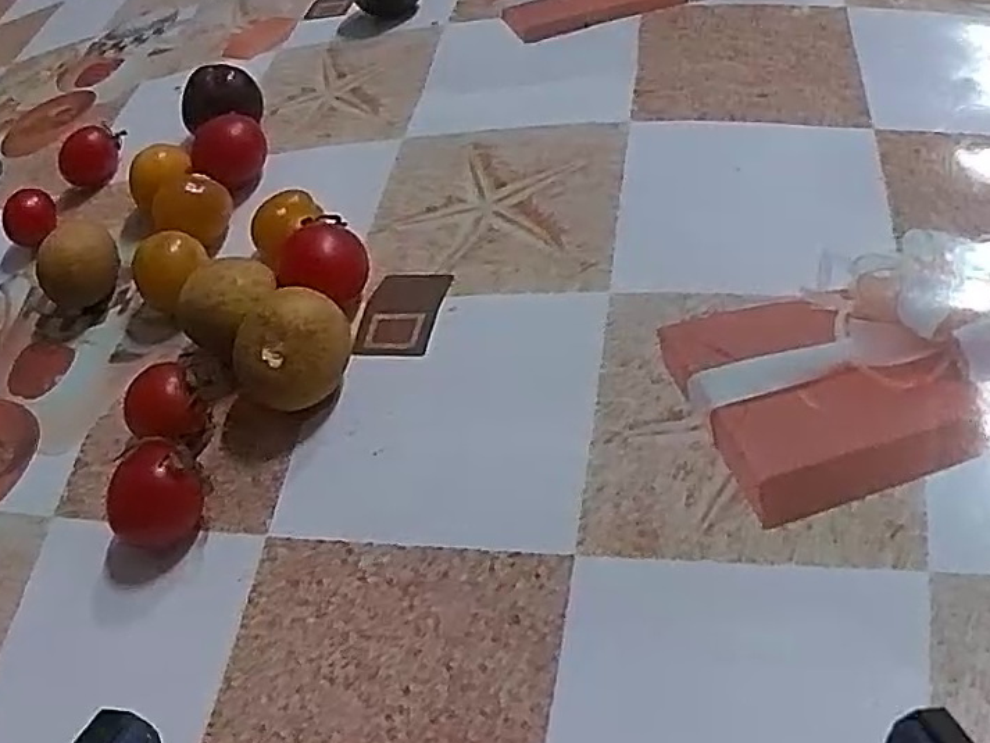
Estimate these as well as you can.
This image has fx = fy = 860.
Q1. Find the true width of the tan round fruit at pixel (289, 359).
A1. 2.4 cm

Q2. Please estimate how far the tan round fruit at pixel (289, 359) lies from the tomato at pixel (320, 257).
A2. 3.0 cm

Q3. Camera distance of the brown-yellow fruit at pixel (81, 264)?
A3. 21.2 cm

